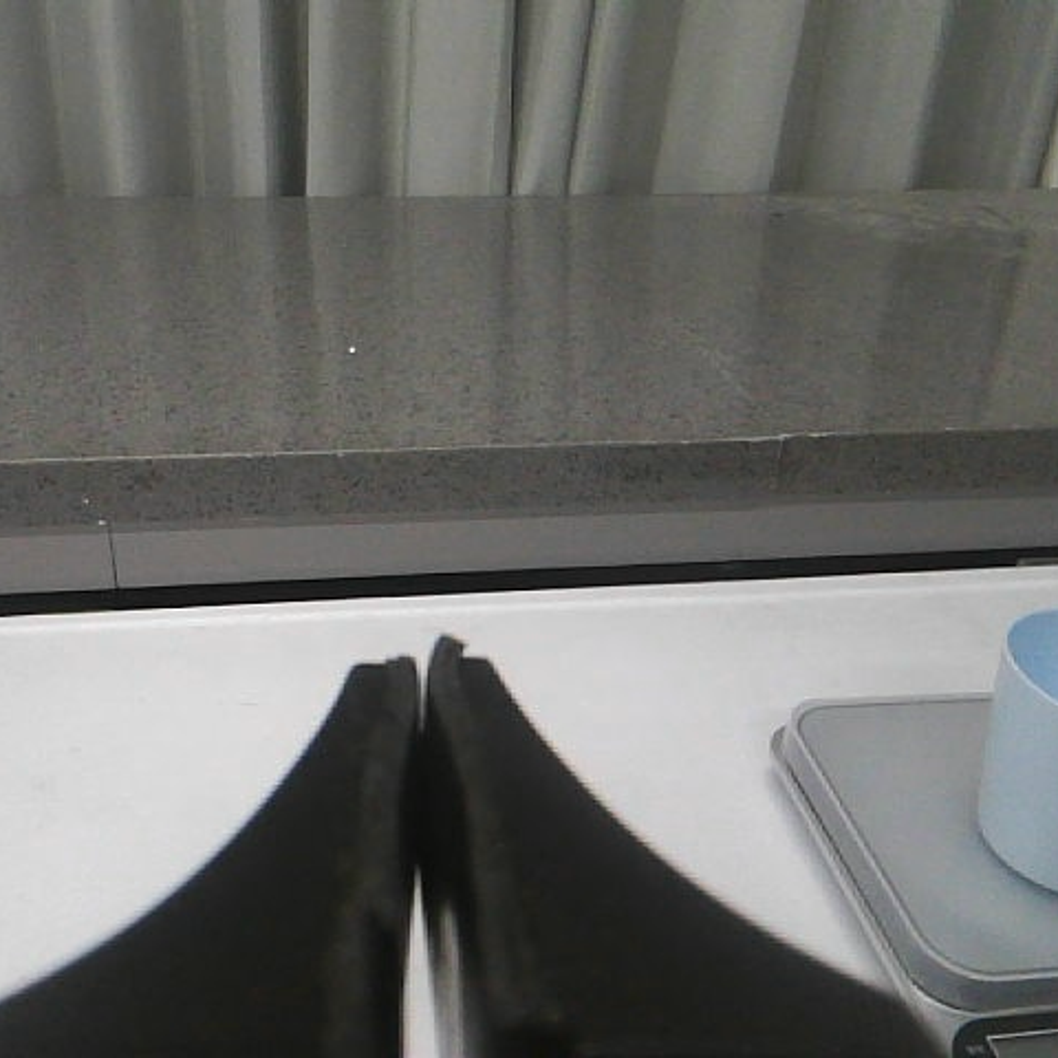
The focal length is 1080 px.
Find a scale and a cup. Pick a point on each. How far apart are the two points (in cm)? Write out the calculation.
Scale: pixel (1006, 968), depth ≈ 36.6 cm
Cup: pixel (1050, 776), depth ≈ 37.5 cm
Offset in the image plane ≈ 6.5 cm
Depth offset = 37.5 − 36.6 = 0.9 cm
Distance = √(offset in the image plane² + depth offset²) = √(6.5² + 0.9²) = 6.6 cm
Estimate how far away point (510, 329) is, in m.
0.763
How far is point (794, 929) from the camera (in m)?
0.422
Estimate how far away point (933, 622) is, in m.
0.610
